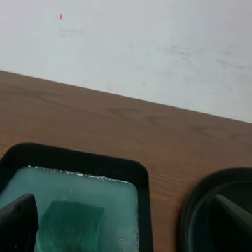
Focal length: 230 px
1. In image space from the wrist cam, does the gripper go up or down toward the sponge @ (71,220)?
down
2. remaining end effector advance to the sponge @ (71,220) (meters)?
approximately 0.098 metres
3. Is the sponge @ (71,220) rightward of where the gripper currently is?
no
